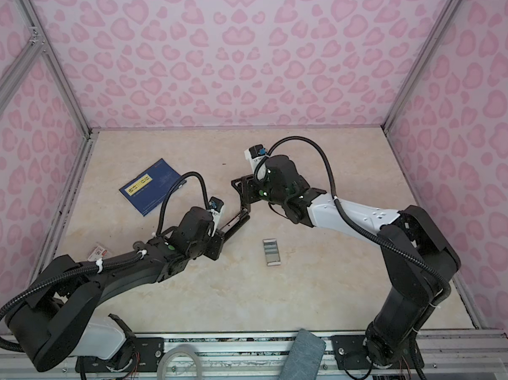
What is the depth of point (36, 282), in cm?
45.5
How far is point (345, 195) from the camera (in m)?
1.042
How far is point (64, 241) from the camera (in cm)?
94.1
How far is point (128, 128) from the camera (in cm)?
125.2
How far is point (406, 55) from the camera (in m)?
1.034
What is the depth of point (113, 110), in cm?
119.2
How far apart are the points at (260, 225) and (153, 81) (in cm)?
60.7
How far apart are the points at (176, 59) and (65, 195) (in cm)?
60.3
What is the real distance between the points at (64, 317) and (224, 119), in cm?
91.6
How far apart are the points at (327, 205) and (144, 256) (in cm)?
36.6
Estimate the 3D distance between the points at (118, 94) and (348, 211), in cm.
87.4
